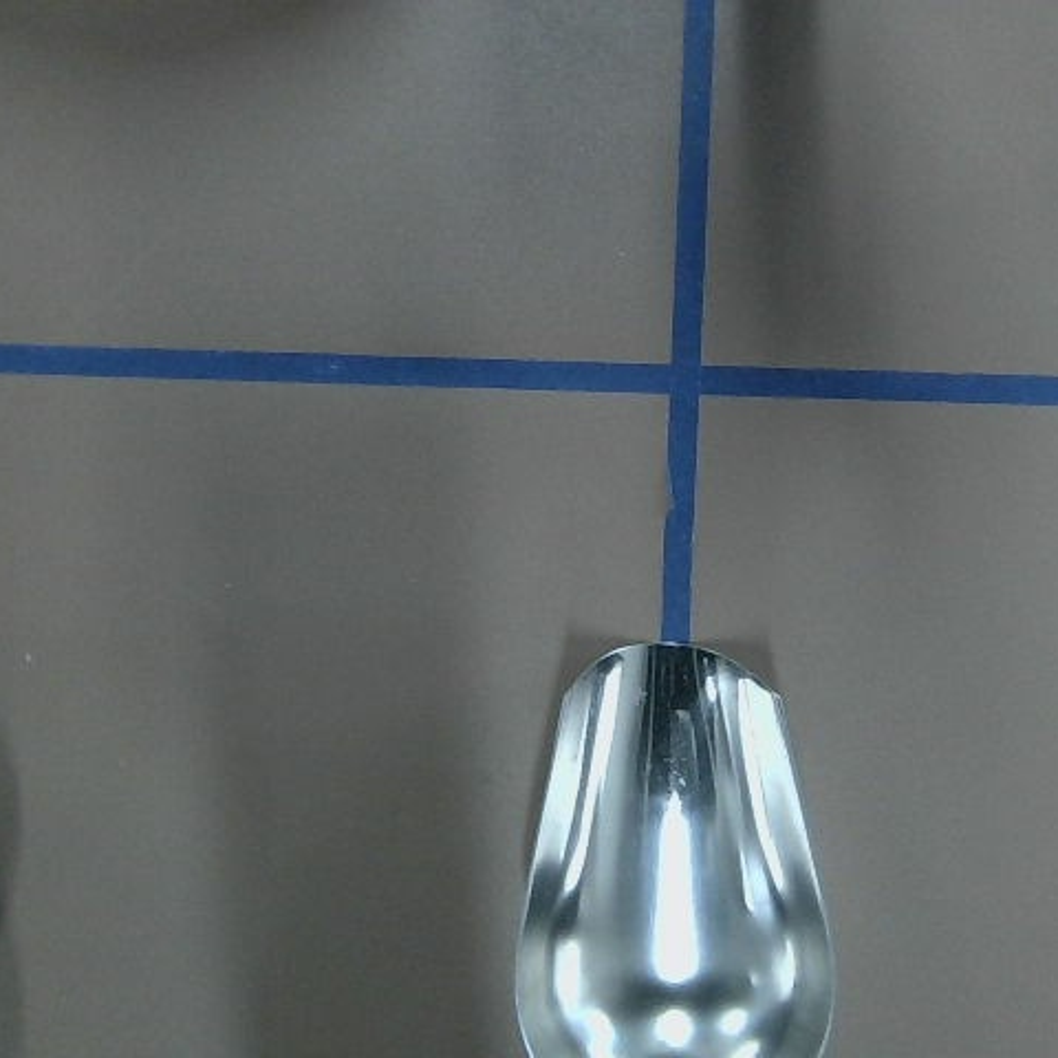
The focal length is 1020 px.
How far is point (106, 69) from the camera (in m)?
0.34
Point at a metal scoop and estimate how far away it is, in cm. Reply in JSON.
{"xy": [675, 880], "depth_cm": 32.2}
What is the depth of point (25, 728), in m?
0.35
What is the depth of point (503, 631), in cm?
34.8
